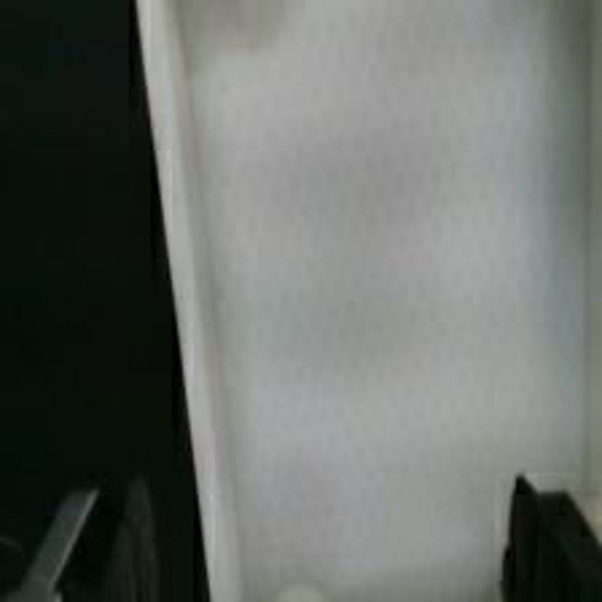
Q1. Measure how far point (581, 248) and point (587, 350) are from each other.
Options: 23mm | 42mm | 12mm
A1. 23mm

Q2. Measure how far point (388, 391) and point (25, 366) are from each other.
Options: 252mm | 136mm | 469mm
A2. 136mm

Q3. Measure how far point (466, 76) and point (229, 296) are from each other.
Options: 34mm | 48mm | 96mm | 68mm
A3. 96mm

